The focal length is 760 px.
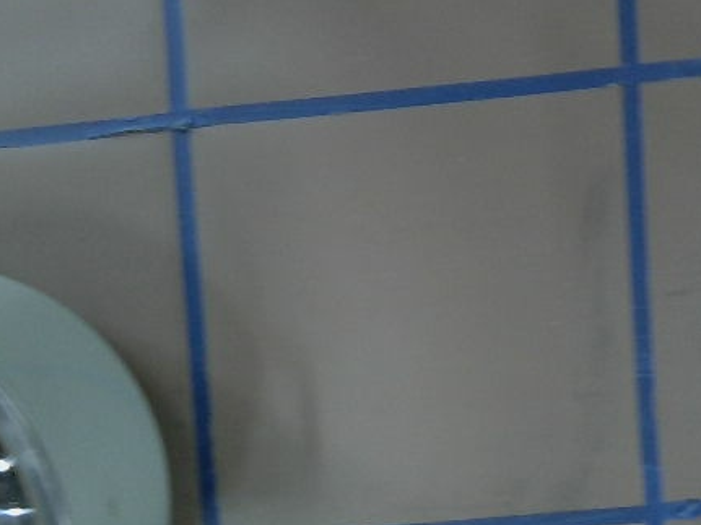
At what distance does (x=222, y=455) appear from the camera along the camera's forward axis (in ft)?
1.378

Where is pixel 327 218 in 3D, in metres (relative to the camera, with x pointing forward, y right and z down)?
(0.415, -0.012, -0.024)

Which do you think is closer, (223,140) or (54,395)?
(54,395)

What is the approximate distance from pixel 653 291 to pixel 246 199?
0.227m

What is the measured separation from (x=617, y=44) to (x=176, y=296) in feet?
0.901

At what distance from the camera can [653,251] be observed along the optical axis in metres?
0.407

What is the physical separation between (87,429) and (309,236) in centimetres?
15.5

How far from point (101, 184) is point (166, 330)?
0.088 m

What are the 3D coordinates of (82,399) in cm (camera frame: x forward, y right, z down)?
(33.6, -12.0, 6.1)

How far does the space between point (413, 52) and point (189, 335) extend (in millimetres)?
197

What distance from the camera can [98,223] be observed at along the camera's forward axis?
1.379 ft

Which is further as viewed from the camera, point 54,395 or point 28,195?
point 28,195

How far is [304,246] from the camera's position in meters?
0.416

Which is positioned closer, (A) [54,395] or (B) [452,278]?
(A) [54,395]

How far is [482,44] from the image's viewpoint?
40.9 cm

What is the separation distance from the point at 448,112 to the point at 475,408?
162 mm

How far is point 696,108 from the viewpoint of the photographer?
15.94 inches

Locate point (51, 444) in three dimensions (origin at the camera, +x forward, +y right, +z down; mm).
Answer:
(290, -116, 70)

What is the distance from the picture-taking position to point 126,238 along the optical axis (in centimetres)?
42.0

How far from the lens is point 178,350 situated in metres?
0.420

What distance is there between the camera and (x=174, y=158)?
1.370 feet
